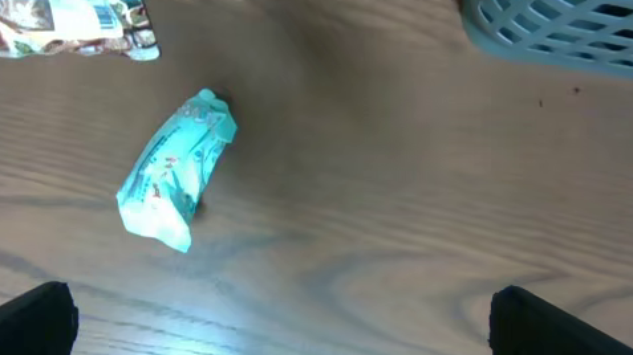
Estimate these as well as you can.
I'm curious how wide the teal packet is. 2.0 in
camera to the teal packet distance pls 11.4 in
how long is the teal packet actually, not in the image 4.9 in
